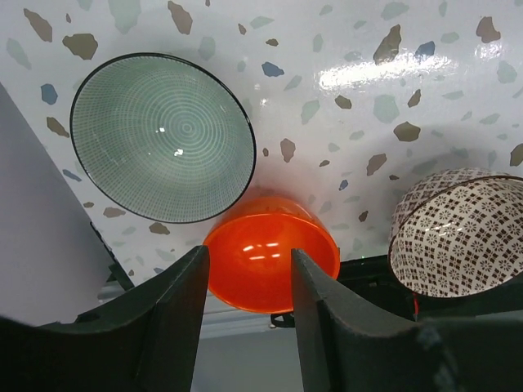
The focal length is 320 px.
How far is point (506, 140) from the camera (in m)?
0.252
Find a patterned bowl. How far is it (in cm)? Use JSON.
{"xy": [162, 135], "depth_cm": 23.7}
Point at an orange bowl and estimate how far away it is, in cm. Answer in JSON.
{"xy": [251, 242], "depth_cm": 29.0}
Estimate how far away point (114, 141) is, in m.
0.220
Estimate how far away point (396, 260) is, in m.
0.256
